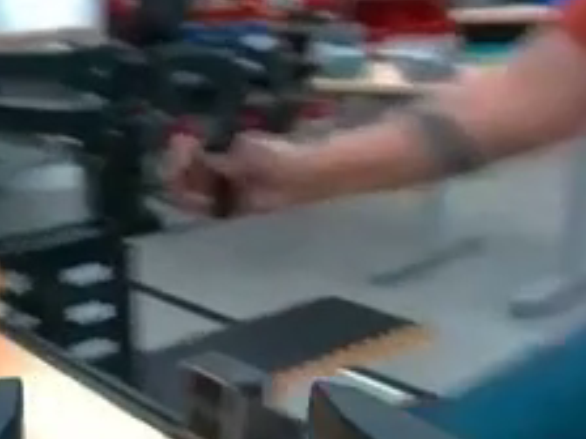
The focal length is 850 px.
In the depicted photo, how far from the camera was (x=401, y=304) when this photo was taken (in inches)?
129.92

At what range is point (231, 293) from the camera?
11.060ft

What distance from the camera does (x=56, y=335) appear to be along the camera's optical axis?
865 millimetres

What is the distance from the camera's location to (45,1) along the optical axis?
4310 mm

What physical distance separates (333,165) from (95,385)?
0.985ft

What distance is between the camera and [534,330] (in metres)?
3.062

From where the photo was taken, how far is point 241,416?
0.451m

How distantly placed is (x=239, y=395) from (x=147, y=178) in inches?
20.44

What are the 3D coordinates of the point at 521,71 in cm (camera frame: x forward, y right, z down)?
(77.7, 18.2, -12.1)

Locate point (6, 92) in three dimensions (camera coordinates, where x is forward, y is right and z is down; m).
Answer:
(0.942, -0.328, -0.148)

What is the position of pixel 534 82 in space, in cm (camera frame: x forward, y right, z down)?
(76.9, 19.0, -11.1)

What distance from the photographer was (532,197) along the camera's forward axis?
4.799 metres

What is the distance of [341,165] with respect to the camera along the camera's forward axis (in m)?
0.760

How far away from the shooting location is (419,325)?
120.05 inches
